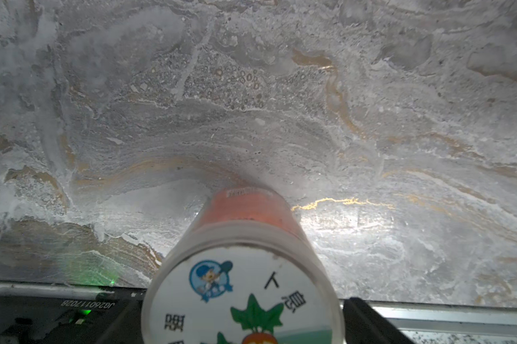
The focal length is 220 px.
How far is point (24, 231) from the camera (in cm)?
18.6
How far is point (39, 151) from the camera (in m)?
0.171
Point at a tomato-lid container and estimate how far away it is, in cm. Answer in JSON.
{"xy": [249, 274], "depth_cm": 8.1}
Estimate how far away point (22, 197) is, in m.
0.180
